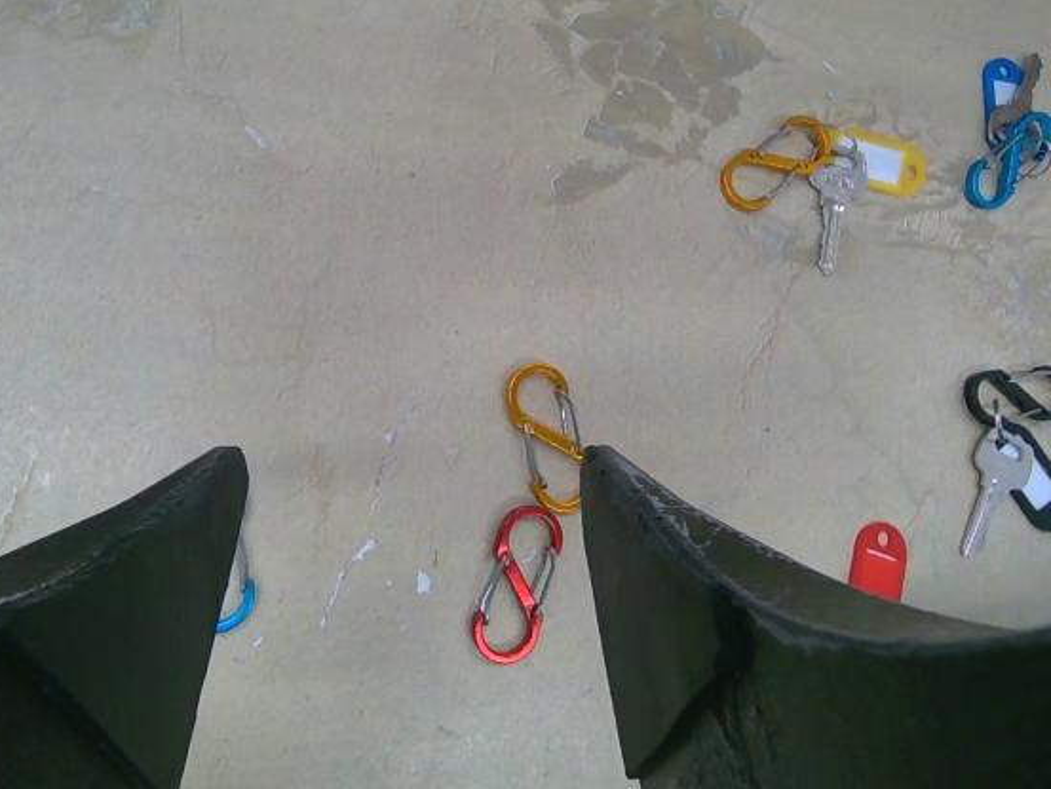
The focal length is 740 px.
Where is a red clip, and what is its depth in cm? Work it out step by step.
Location: (504, 561)
Opposite edges: (496, 663), (537, 506)
Apparent size = sqrt((537 - 496)^2 + (663 - 506)^2) = 162 px
True size ≈ 5.1 cm
Depth = focal length * true size / apparent size = 740 * 5.1 / 162 = 23.3 cm
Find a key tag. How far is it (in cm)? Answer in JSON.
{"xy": [880, 550], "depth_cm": 27.6}
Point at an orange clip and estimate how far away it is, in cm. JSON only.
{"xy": [753, 156], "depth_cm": 28.4}
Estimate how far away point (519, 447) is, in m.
0.252
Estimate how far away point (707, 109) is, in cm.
28.9
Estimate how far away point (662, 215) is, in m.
0.277
